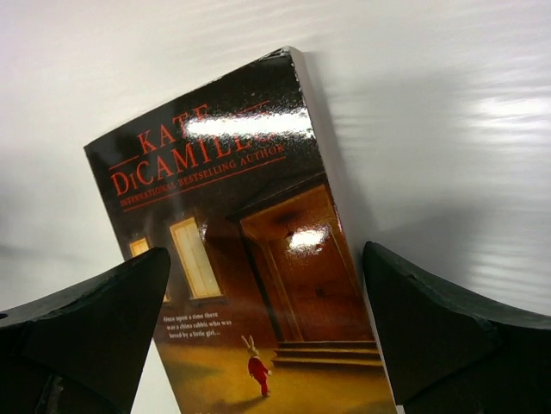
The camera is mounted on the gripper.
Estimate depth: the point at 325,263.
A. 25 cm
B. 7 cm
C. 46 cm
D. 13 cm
D
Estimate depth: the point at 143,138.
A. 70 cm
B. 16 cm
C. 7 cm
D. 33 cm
B
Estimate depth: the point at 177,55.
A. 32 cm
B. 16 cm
B
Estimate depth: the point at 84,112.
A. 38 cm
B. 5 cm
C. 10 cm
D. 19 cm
D
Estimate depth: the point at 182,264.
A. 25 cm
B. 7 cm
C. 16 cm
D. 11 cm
C
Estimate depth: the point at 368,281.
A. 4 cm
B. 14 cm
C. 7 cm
B
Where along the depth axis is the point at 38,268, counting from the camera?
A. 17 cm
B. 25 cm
B
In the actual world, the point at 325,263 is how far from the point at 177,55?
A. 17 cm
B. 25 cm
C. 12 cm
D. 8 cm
C
